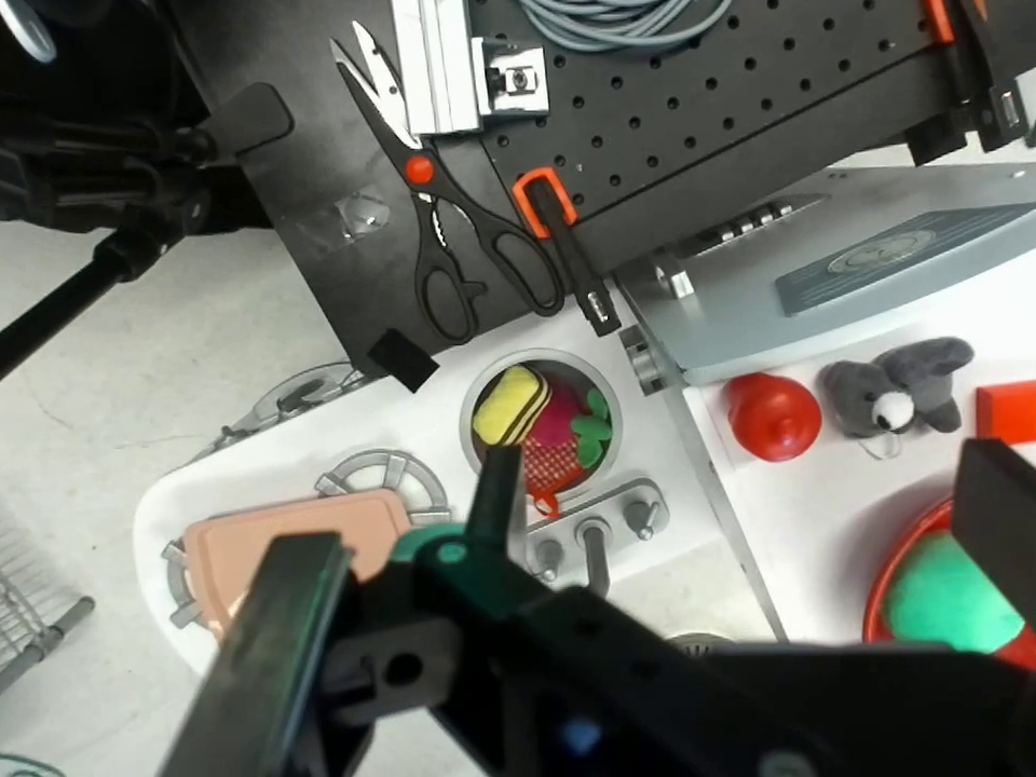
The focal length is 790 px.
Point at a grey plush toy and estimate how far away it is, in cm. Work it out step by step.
Pixel: (887, 392)
Edges: (828, 392), (951, 384)
Apparent size = sqrt((951 - 828)^2 + (392 - 384)^2) = 123 px
Physical size: about 5.8 cm
Distance = focal length * physical size / apparent size = 790 * 5.8 / 123 = 37.3 cm
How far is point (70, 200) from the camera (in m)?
0.347
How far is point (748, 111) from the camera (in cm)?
47.9
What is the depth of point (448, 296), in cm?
51.3
